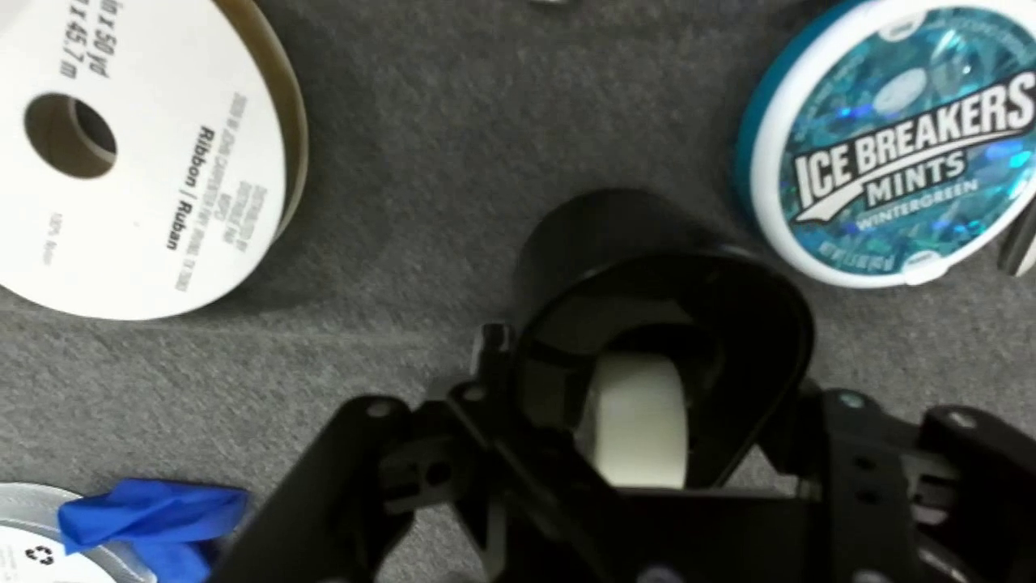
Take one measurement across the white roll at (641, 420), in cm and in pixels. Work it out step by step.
Physical size ~ 2.2 cm
Opposite edges: (592, 420), (687, 421)
Size in the image = sqrt((687 - 592)**2 + (421 - 420)**2) = 95 px
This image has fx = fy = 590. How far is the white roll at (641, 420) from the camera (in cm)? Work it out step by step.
Distance = focal length * physical size / size in the image = 590 * 2.2 / 95 = 13.7 cm
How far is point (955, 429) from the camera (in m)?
0.111
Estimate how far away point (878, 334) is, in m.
0.199
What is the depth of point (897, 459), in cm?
9.6
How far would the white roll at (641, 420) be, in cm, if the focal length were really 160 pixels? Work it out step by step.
Distance = focal length * physical size / size in the image = 160 * 2.2 / 95 = 3.7 cm
